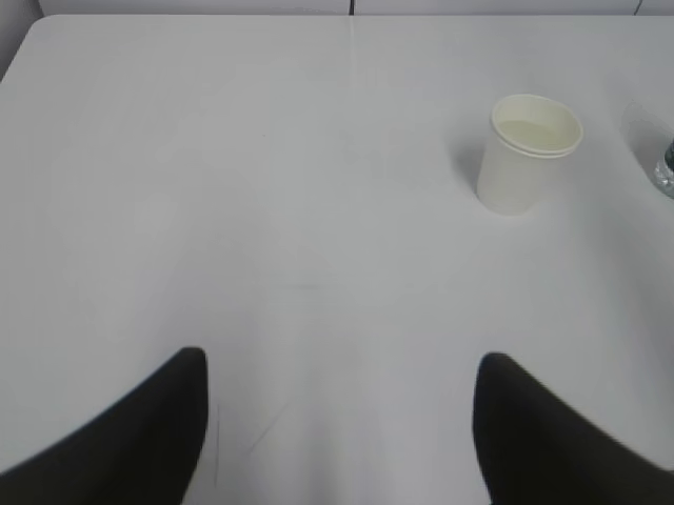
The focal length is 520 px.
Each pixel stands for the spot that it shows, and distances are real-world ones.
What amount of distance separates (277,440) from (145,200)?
0.785 feet

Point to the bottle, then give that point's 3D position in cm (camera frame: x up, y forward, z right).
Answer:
(666, 169), at (5.9, 47.3, 29.8)

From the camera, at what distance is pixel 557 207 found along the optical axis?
0.47m

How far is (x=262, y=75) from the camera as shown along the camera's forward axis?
579mm

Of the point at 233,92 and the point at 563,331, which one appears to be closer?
the point at 563,331

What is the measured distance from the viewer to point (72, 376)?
346 mm

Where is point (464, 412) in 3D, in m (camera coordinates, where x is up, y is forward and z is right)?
(-0.116, 0.341, 0.084)

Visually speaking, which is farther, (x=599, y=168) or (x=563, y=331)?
(x=599, y=168)

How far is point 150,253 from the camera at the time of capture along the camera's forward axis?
0.41m

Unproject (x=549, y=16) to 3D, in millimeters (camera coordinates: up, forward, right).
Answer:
(290, 690, 280)

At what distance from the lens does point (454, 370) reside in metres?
0.36

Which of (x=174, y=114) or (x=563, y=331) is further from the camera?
(x=174, y=114)

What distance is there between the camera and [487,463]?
10.4cm

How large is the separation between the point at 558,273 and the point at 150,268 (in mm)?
324

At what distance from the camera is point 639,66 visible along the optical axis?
0.62 metres

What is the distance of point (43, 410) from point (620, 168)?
0.52 m

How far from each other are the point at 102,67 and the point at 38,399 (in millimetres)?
380

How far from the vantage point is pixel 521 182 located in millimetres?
417
